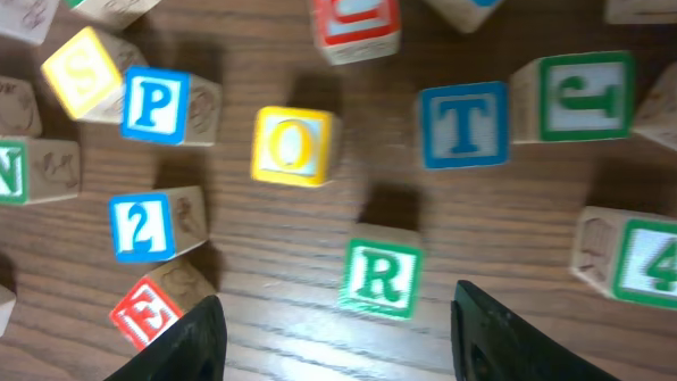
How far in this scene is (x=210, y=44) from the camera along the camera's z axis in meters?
0.18

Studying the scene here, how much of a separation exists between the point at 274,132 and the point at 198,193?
0.06m

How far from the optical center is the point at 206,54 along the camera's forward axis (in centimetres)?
17.9

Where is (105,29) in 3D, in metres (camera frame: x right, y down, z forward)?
(-0.121, -0.083, 0.184)

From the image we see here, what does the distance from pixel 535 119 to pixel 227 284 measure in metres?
0.16

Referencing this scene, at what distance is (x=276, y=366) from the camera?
7.50 inches

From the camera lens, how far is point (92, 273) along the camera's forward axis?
0.20 metres

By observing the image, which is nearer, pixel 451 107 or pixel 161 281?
pixel 451 107

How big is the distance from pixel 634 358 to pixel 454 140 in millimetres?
130

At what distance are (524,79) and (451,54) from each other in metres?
0.04

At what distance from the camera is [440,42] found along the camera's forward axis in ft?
0.53

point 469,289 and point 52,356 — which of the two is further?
point 52,356

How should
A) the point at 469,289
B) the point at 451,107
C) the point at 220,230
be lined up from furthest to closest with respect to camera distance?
the point at 220,230, the point at 451,107, the point at 469,289

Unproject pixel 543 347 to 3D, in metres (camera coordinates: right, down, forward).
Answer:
(0.035, 0.027, 0.063)

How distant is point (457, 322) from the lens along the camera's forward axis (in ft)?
0.31

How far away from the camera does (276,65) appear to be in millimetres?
174

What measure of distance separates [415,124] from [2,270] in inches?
9.78

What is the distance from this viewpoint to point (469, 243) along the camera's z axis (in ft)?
0.56

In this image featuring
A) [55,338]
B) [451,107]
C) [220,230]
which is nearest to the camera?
[451,107]

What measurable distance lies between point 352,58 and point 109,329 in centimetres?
19.6

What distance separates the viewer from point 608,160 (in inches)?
6.23

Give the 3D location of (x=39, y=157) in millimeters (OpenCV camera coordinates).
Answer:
(-144, -16, 172)
